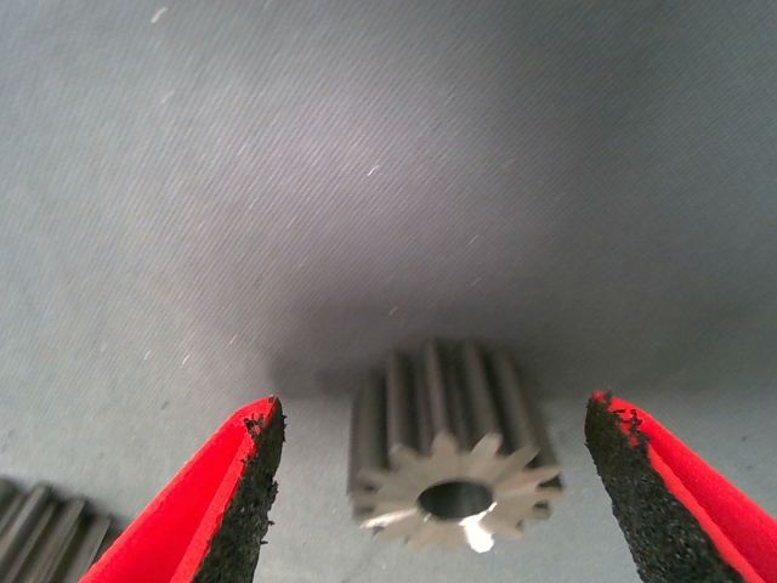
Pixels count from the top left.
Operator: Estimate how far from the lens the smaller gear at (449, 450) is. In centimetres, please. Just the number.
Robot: 8.1
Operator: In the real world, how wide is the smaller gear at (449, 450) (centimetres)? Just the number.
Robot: 3.9
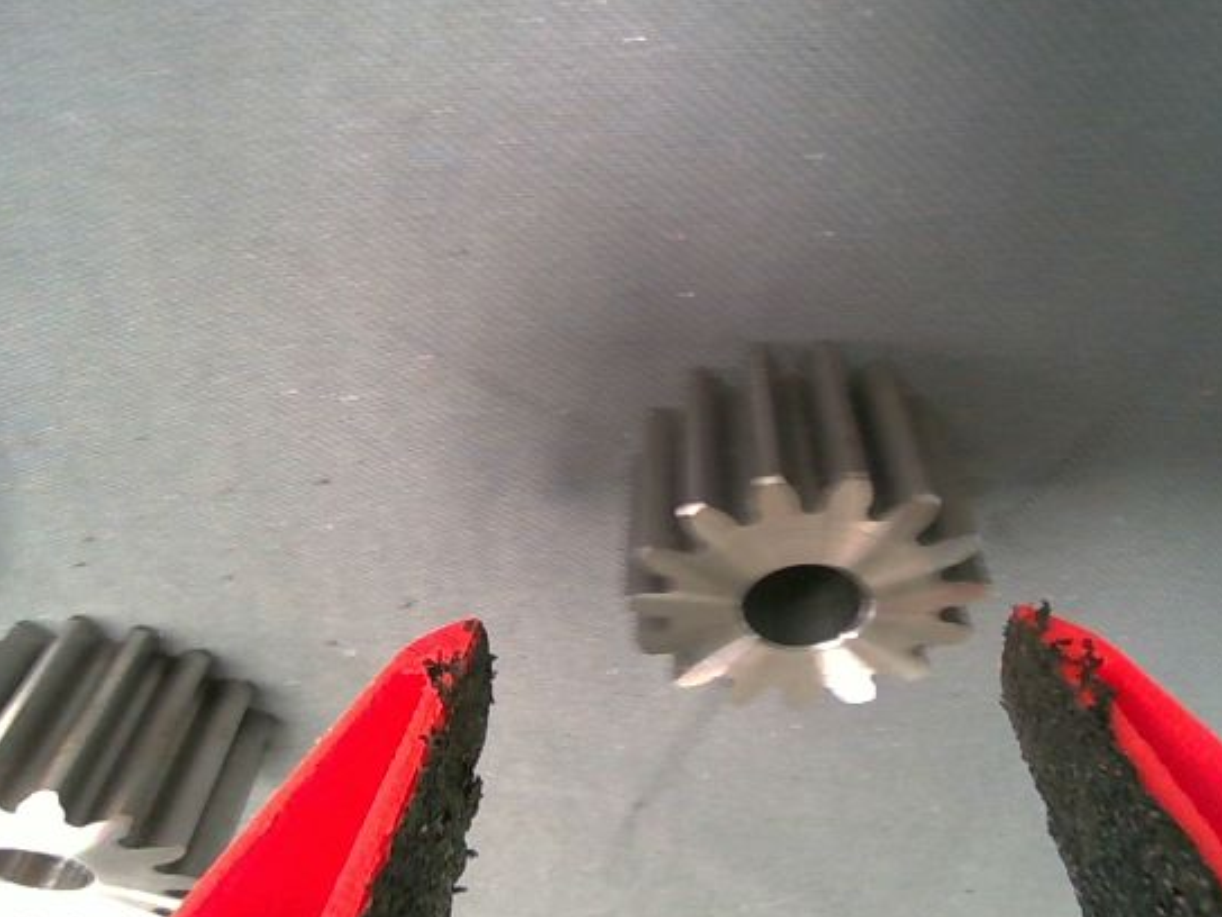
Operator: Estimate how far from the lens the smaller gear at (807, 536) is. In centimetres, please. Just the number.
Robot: 9.2
